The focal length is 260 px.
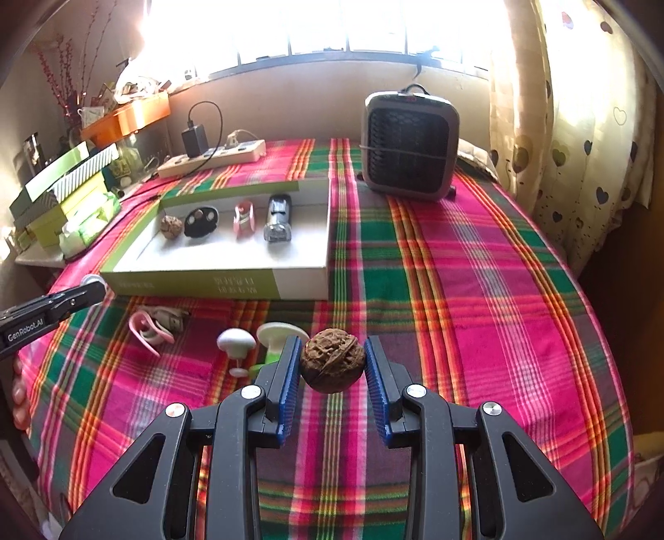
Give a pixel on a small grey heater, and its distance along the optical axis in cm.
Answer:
(411,145), 25.3 cm

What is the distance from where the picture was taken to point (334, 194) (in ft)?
1.060

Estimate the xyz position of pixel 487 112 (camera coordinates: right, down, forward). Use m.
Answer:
(0.399, -0.423, 0.456)

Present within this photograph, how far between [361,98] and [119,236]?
0.587m

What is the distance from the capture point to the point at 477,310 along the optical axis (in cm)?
18.4

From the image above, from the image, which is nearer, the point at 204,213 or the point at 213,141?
the point at 204,213

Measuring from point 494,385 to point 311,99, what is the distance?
25.87 inches

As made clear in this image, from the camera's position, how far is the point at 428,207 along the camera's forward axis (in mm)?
294

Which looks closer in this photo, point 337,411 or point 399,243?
point 337,411

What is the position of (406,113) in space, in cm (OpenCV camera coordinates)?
(8.4, -18.3, 23.2)

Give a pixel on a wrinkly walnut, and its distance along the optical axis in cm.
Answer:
(333,361), 10.3 cm

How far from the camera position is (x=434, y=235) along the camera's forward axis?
0.254 meters

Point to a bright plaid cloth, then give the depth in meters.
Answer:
[477, 266], 0.220 meters

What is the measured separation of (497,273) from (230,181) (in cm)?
40.1

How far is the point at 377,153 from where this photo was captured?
0.910 ft

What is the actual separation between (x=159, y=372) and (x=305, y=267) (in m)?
0.142

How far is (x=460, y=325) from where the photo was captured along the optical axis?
0.176 metres

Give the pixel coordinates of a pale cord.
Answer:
[170, 317]

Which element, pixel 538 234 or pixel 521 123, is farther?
pixel 521 123

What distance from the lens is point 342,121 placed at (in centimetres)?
54.9

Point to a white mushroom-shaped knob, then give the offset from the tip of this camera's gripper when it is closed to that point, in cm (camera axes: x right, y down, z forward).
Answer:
(235, 344), offset (-6.1, 0.5, 2.3)

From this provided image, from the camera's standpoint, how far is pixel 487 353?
0.515ft
